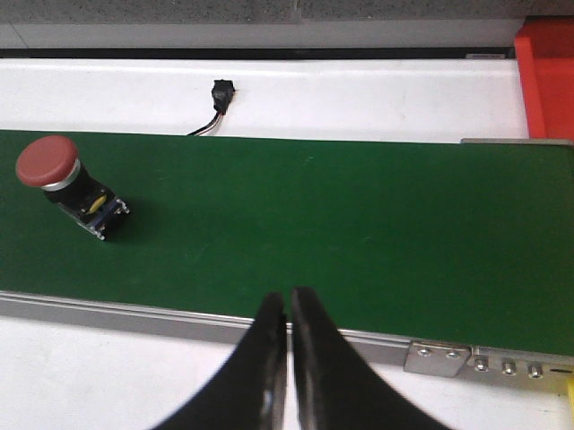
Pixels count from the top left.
(1) How far is it, along the gripper's heading, from the fingertips to the small black connector at (221, 91) (centimetres)? Number only.
Solution: 38.9
(2) How much up-down offset separates the small black connector at (221, 91) from the TCP's approach line in the tool frame (centimetres)?
Solution: up by 1.8
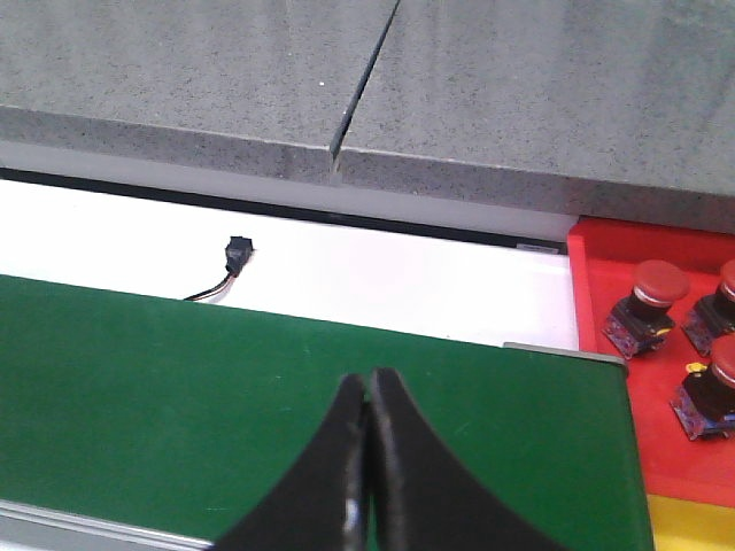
(3) How far is it, along the gripper's heading, from the fingertips to the red button at (662, 281) (centimetres)? Number only.
Solution: 27.4
(4) How much up-down offset separates the red tray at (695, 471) from the TCP's approach line in the tool frame (centimetres)?
Solution: down by 19.4
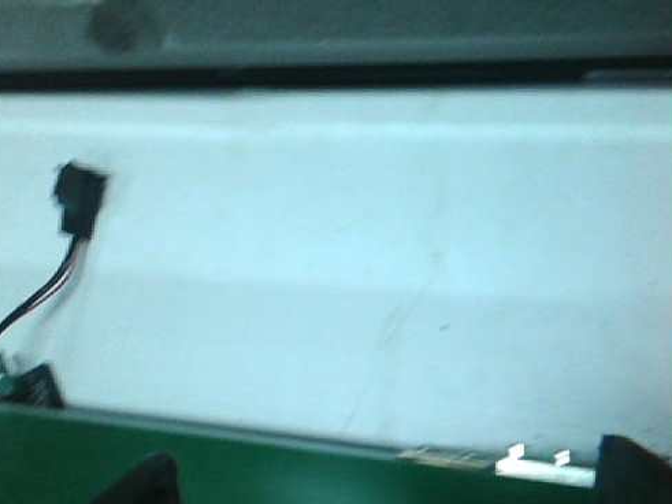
(5) How far is it, along the gripper's heading, from the fingertips to the small black connector at (78, 191) (centimetres)? Number only.
Solution: 24.6
(6) How much up-down offset separates the small black connector at (78, 191) from the TCP's approach line in the tool frame (centimetres)?
Solution: up by 0.8
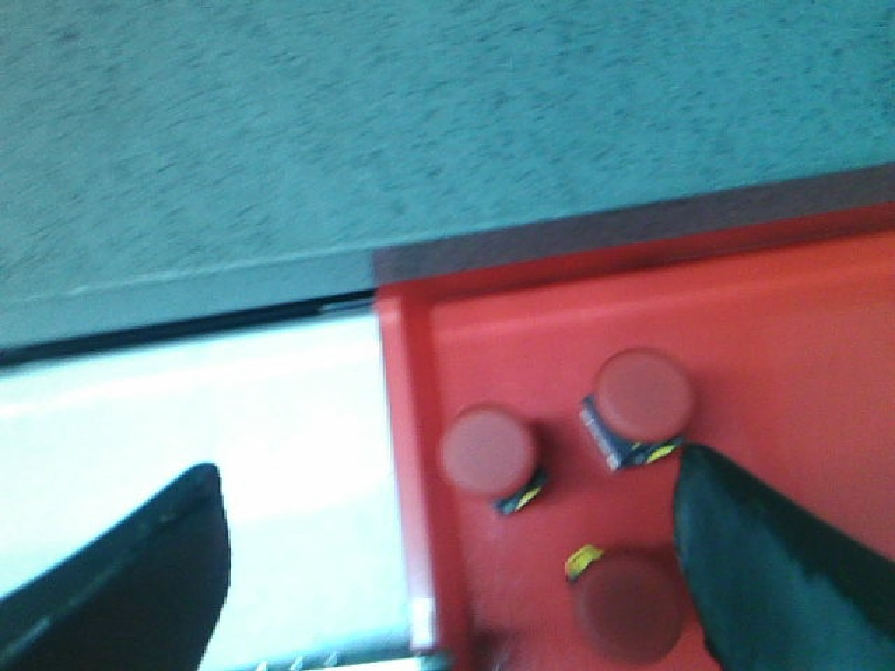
(7) How far is it, along the gripper's heading, from the fingertips to the red tray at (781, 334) (centimetres)? Number only.
Solution: 21.8
